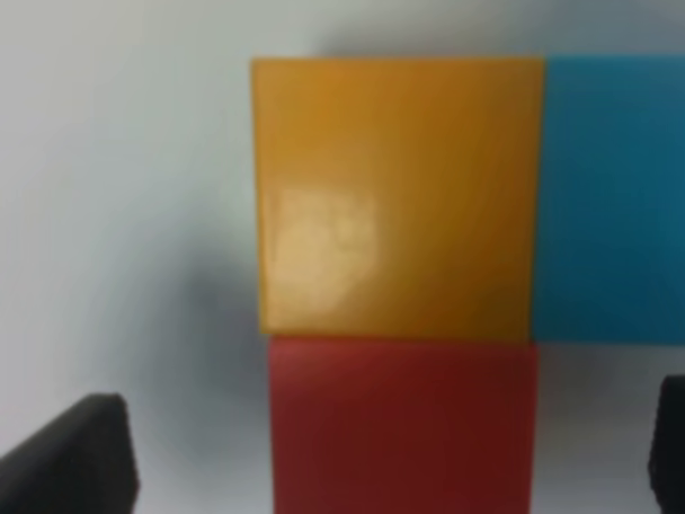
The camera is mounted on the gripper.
sideways move needed to align with the matte orange cube seen at (394, 198)?
Answer: 0.002m right
Looking through the gripper camera, what's the vertical distance between the gripper's aim line and the matte orange cube seen at (394, 198)?
Answer: 0.041m up
